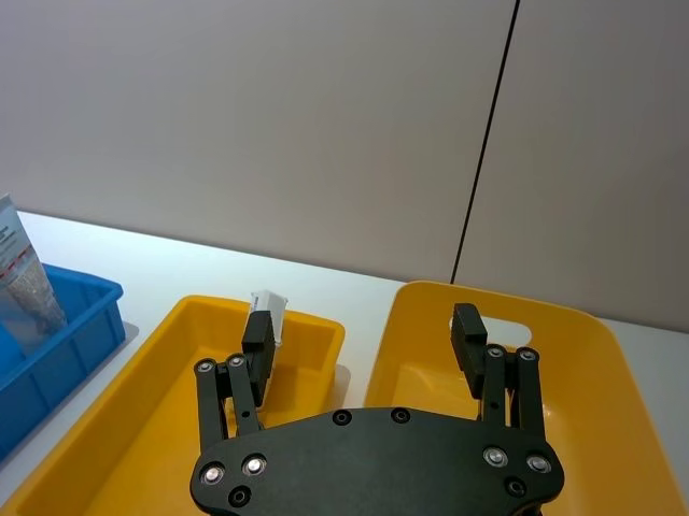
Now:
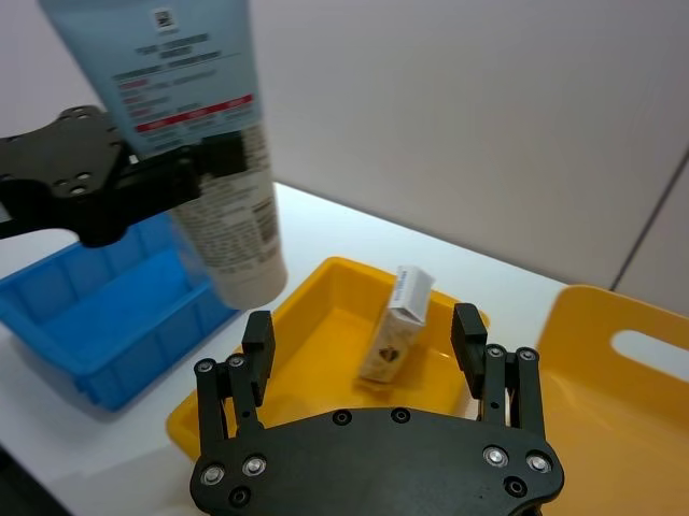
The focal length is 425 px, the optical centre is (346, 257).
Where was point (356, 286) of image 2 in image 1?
[216, 320]
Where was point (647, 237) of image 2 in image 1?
[466, 233]
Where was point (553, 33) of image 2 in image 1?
[357, 69]
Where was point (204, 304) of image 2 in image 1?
[44, 372]
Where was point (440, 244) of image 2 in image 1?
[299, 267]
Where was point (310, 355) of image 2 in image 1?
[177, 400]
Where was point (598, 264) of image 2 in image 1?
[435, 263]
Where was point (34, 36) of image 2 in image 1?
out of view
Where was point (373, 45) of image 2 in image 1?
[200, 85]
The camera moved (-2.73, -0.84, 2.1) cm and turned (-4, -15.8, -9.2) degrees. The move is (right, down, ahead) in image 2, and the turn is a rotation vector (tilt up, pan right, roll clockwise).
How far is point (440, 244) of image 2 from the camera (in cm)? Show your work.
Same point in image 1: (299, 267)
Lens distortion: small
Without the rotation = (299, 267) rotated by (4, 15.8, 9.2) degrees = (418, 239)
Parallax in x = 418 - 440 = -22 px
Pixels from centre = 418 - 346 = 72 px
Depth = (focal length × move right - pixels from centre × move ahead) / parallax = (425 × (-2.73) - 72 × 2.1) / (-22) = (-1160.25 - 151.2) / (-22) = -1311.45 / (-22) = 59.6 cm
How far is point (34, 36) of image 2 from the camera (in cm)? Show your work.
Same point in image 1: out of view, so can't triangulate
Depth by eye ≈ 71.2 cm
